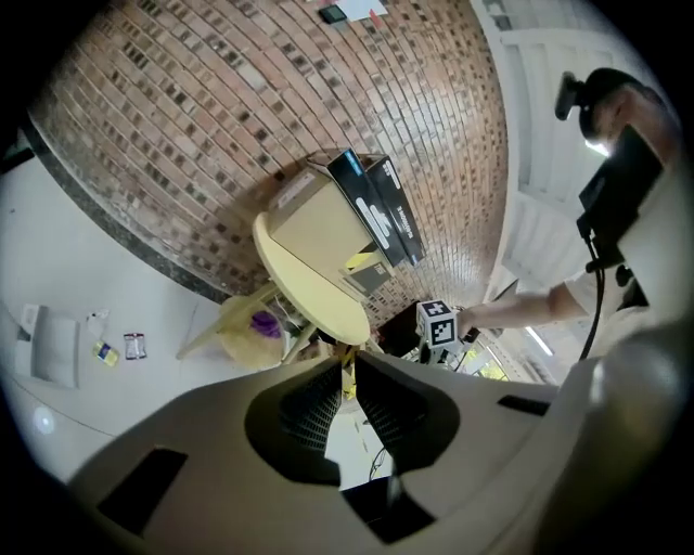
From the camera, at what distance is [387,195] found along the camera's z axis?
45.2cm

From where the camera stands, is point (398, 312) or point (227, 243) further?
point (398, 312)

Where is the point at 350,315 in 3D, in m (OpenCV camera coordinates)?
(0.005, 0.150, 0.562)

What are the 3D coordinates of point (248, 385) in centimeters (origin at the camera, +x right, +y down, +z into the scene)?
(-4.7, 5.2, 6.0)

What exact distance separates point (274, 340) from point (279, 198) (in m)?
0.650

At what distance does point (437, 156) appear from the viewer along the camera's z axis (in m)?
0.767

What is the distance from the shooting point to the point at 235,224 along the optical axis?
0.661m

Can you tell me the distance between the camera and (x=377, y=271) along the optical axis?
2.247 ft

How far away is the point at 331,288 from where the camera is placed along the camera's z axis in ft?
1.919

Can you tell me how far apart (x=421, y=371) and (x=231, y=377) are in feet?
3.195

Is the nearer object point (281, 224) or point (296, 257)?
point (281, 224)

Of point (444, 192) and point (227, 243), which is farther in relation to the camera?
point (444, 192)

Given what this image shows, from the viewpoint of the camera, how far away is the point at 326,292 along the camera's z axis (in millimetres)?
525

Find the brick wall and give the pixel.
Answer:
(271, 108)

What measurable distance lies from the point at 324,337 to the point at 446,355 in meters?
0.960

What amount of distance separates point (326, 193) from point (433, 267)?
1.366 m

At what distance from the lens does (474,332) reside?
0.315 metres

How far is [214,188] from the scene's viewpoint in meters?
0.527
